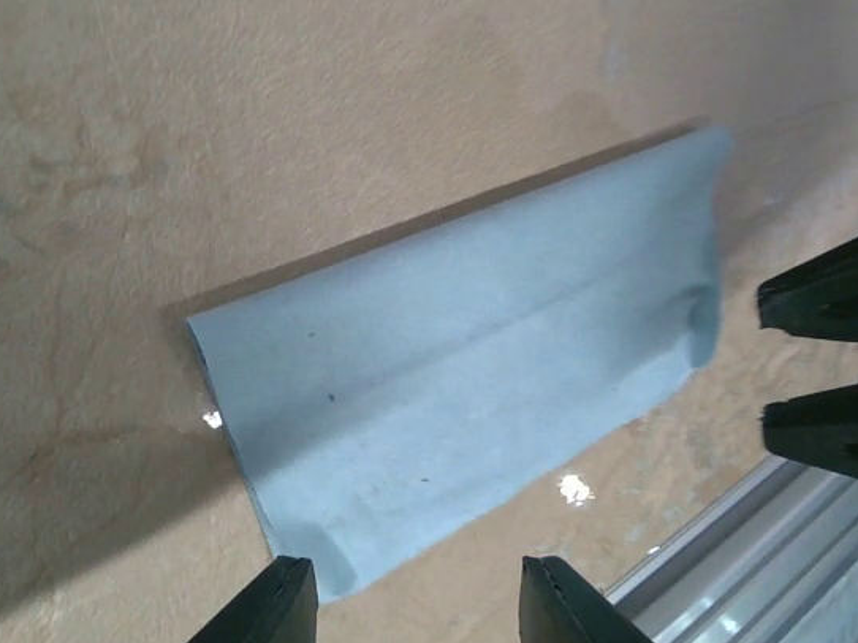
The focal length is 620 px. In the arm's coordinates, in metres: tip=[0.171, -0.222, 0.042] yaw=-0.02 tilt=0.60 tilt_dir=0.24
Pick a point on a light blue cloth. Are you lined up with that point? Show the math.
Light blue cloth: at (402, 384)
Where the gripper would land if it went straight down: (323, 497)
Offset right in the picture ≈ 0.019 m
Offset up in the picture ≈ 0.020 m
Picture right, in the arm's axes = (cos(yaw), sin(yaw)) = (cos(-0.02), sin(-0.02)) = (1.000, -0.020)
Picture up, in the arm's axes = (-sin(yaw), cos(yaw)) = (0.020, 1.000)
Move = offset right × picture right + offset up × picture up = 0.019 × (1.000, -0.020) + 0.020 × (0.020, 1.000) = (0.019, 0.020) m
New position = tip + move = (0.171, -0.222) + (0.019, 0.020) = (0.190, -0.202) m
Distance to move = √(0.019² + 0.020²) = 0.028 m
Lined up (within 0.02 m)? 0.028 ≥ 0.02, so no
